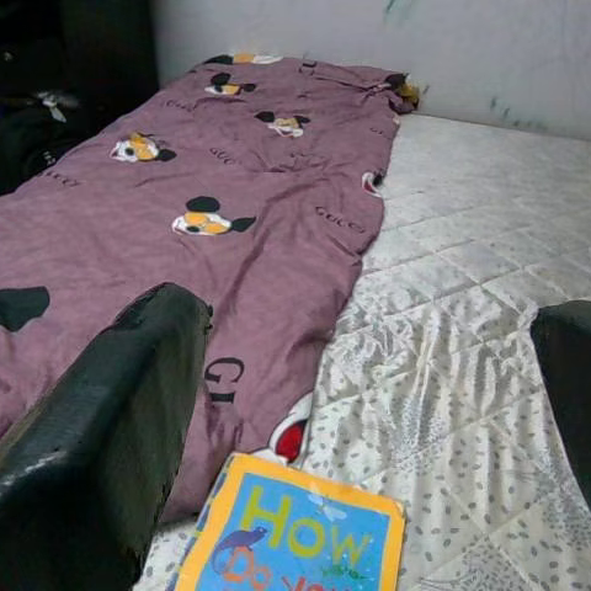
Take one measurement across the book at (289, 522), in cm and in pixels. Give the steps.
Actual span ≈ 17.1 cm
Edges: (198, 522), (404, 522)
Span in pixels = 404 - 198 = 206 px
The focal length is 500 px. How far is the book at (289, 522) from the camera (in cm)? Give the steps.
Depth = focal length · actual span / span in pixels = 500 · 17.1 / 206 = 41.5 cm
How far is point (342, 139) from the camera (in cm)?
109.0
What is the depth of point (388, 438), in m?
0.51
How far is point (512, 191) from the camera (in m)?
1.01
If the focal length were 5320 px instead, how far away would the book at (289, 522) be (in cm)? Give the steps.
Depth = focal length · actual span / span in pixels = 5320 · 17.1 / 206 = 441.6 cm
